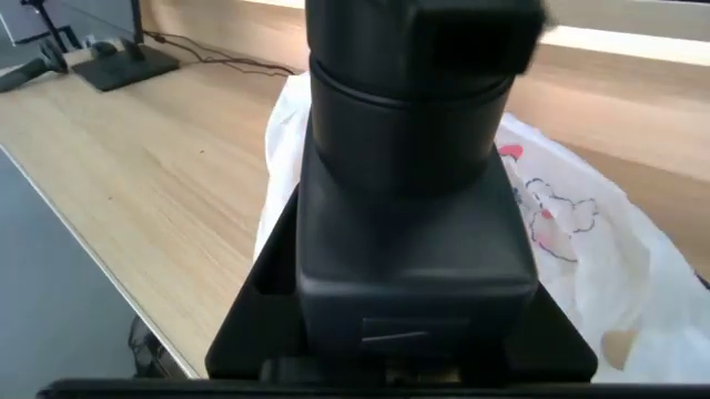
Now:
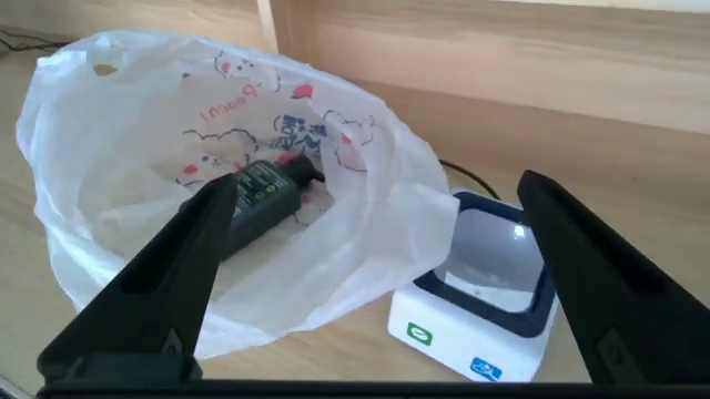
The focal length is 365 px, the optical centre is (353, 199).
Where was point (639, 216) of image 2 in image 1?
out of view
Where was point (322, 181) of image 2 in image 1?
hidden
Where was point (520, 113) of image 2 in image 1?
out of view
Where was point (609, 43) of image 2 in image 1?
out of view
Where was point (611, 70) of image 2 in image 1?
out of view
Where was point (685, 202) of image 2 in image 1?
out of view
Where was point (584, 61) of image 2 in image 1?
out of view
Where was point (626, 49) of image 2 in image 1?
out of view
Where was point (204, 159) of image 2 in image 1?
hidden
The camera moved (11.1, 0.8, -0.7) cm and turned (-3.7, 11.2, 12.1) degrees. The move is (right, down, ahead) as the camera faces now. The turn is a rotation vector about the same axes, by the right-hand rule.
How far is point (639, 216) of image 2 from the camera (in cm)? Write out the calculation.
Same point in image 1: out of view, so can't triangulate
Estimated depth ≈ 35.0 cm
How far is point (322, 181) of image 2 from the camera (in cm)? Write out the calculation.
Same point in image 1: hidden, so can't triangulate
Estimated depth ≈ 39.0 cm
